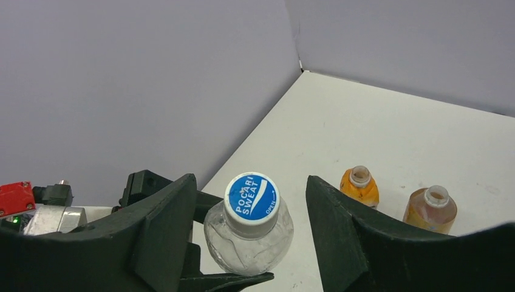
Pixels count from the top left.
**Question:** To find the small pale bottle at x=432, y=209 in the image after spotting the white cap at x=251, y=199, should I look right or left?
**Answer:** right

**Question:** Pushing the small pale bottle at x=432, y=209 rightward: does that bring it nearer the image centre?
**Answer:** no

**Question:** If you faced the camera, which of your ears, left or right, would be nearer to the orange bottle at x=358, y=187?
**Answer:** left

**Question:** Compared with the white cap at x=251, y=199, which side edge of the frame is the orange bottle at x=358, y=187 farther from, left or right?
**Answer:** left

